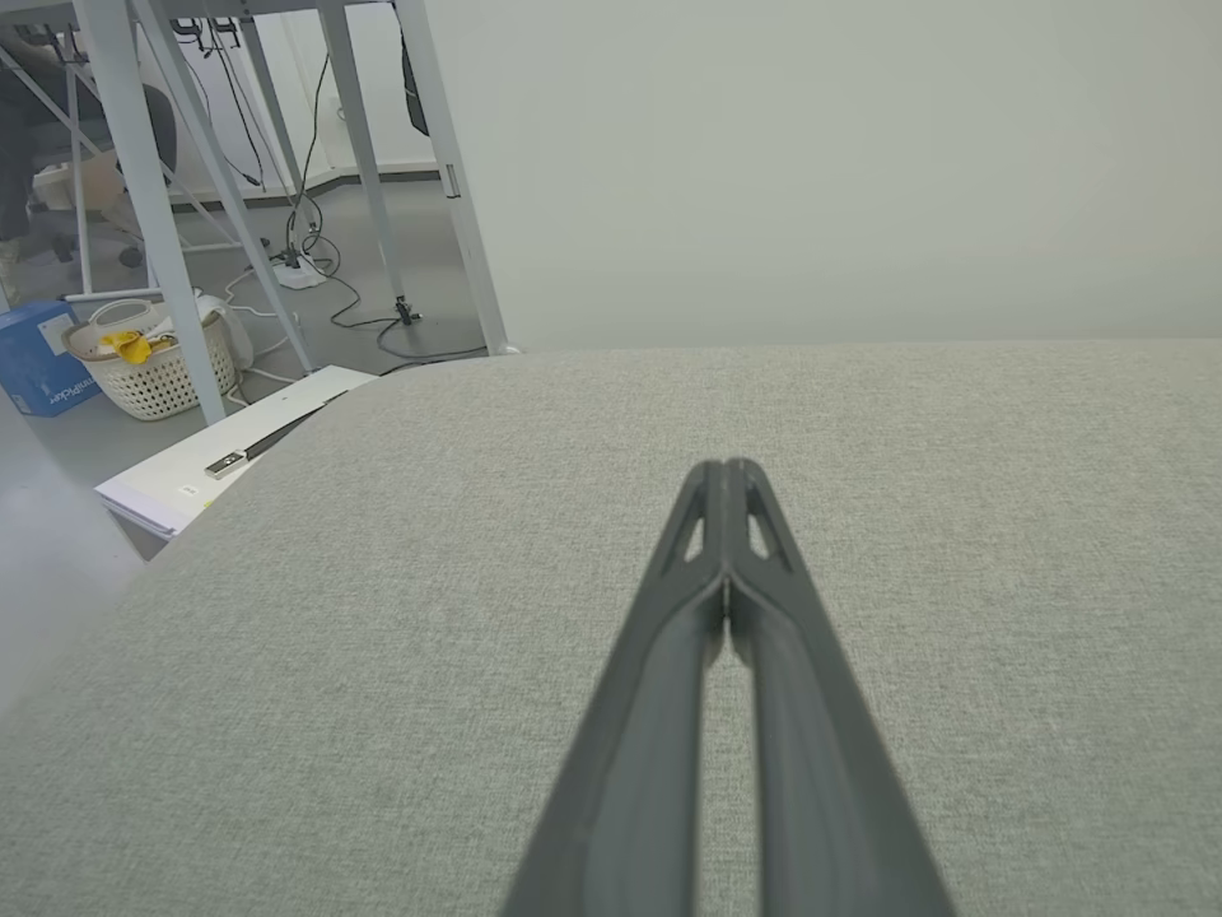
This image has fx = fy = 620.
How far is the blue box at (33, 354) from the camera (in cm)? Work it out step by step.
Real size ≈ 21.5 cm
Endpoints: (15, 310), (57, 414)
Size in the image = √((57 − 15)² + (414 − 310)²) = 112 px
Distance from the camera = focal length × real size / size in the image = 620 × 21.5 / 112 = 119.0 cm
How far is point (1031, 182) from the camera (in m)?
0.529
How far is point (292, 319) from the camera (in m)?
1.225
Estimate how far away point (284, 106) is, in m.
2.261
